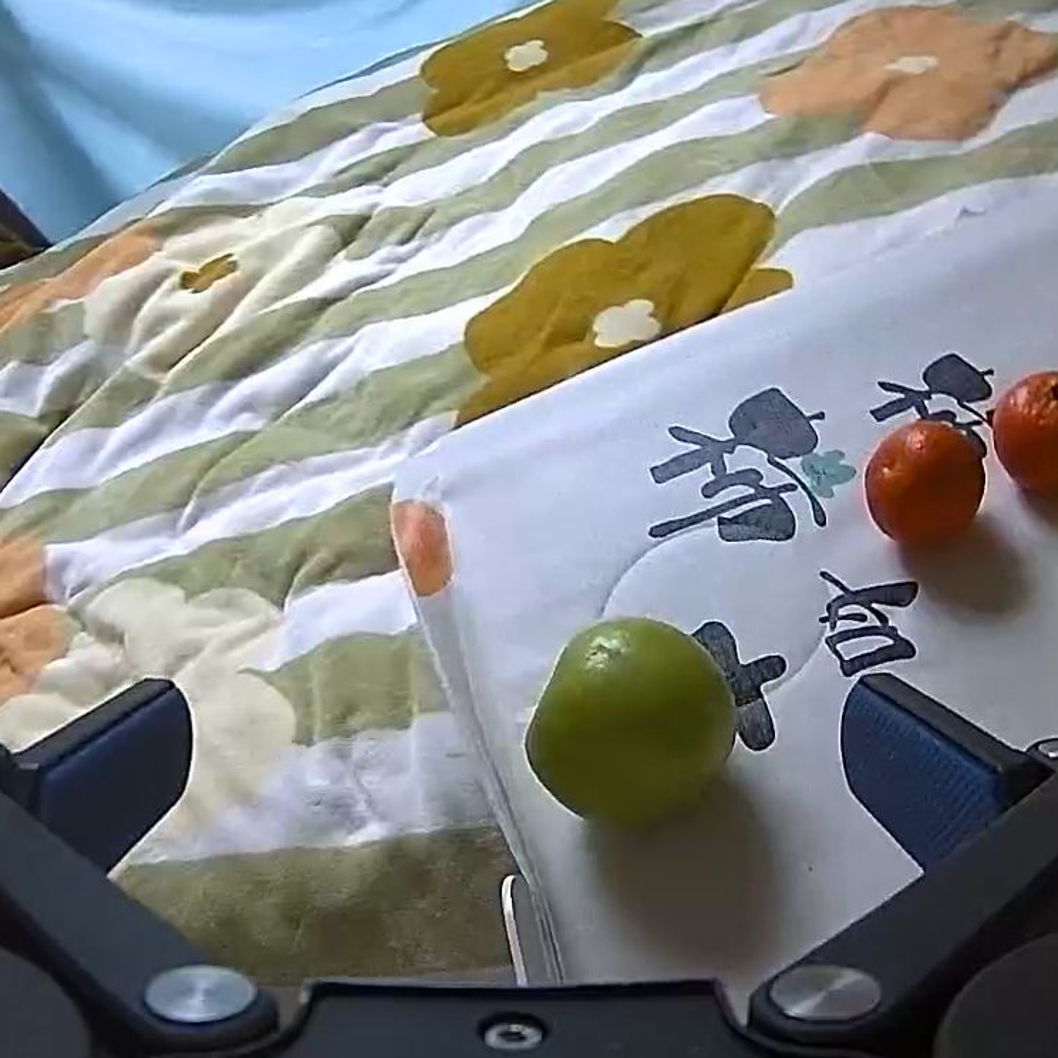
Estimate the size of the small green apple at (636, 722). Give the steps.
True size ≈ 5.3 cm
Opposite edges: (591, 822), (679, 629)
Size in pixels = √((679 − 591)² + (822 − 629)²) = 212 px
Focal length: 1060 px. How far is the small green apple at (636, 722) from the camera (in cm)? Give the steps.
Depth = focal length × true size / size in pixels = 1060 × 5.3 / 212 = 26.5 cm
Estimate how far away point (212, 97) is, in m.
1.53
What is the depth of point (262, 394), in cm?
88.3
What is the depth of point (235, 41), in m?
1.49
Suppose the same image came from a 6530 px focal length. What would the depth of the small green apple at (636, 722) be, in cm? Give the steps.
Depth = focal length × true size / size in pixels = 6530 × 5.3 / 212 = 163.2 cm
